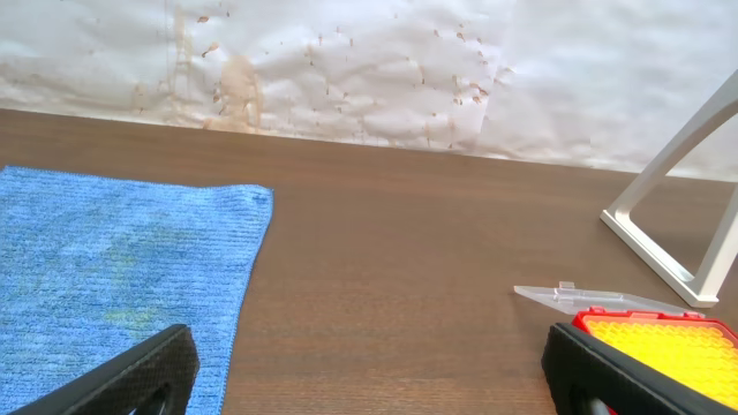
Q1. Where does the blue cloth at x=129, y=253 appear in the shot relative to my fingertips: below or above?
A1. above

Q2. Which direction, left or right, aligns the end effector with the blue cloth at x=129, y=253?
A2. left

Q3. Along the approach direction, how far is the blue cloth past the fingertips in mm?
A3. 197

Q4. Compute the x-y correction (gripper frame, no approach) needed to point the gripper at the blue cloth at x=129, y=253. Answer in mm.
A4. left by 221, down by 111

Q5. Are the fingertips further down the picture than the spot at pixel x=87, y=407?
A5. no

